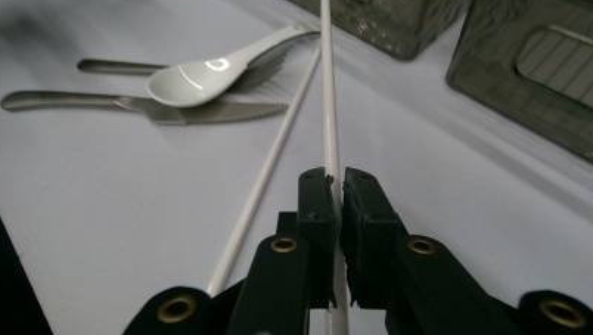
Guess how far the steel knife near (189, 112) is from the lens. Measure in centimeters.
It's roughly 22.5 centimeters from the lens.
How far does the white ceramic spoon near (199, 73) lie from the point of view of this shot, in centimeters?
It's about 23.0 centimeters away.
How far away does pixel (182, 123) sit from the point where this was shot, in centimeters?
Depth: 22.3 centimeters.
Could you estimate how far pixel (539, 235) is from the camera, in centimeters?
I'd say 15.4 centimeters.
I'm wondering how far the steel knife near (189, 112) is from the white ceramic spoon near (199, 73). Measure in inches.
I get 1.2 inches.
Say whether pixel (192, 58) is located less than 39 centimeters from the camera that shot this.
Yes.
